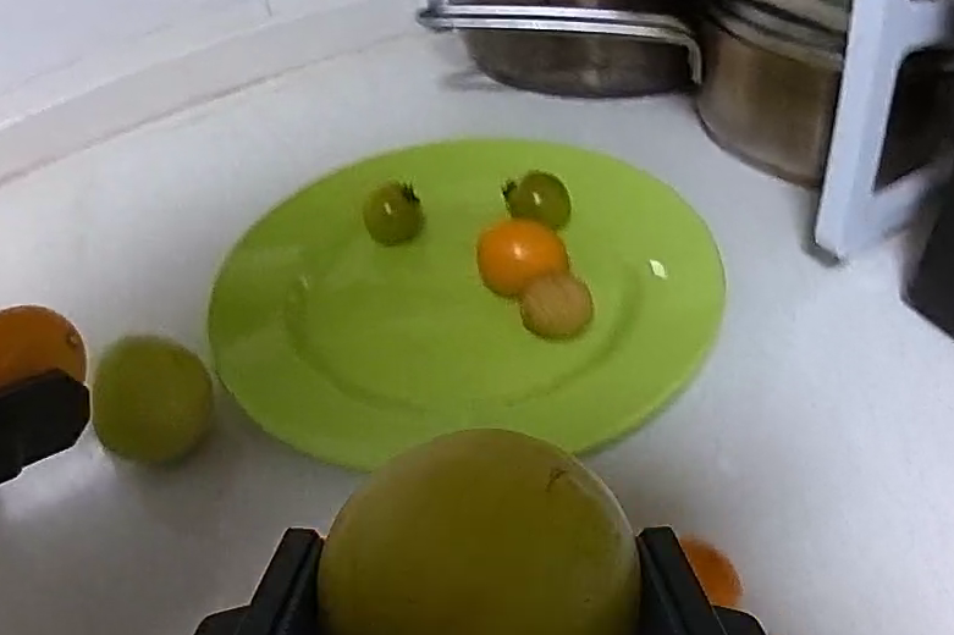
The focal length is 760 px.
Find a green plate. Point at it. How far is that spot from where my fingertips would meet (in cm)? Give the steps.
Where the fingertips would meet: at (483, 549), depth ~ 12.9 cm
Green plate: at (360, 347), depth ~ 31.0 cm
Forward = object depth - fingertip depth = 31.0 - 12.9 = 18.1 cm
Right of the fingertips ~ -4.9 cm
Down from the fingertips ~ -3.4 cm
Total distance = sqrt(forward**2 + right**2 + down**2) = sqrt(18.1**2 + (-4.9)**2 + (-3.4)**2) = 19.1 cm
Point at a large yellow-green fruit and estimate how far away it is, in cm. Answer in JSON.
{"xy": [477, 579], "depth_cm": 9.2}
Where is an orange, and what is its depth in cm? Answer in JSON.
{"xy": [22, 342], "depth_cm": 14.7}
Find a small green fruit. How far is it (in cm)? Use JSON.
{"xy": [150, 386], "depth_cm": 25.3}
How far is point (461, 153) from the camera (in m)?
0.39
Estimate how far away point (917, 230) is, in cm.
35.0
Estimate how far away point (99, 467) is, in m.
0.28
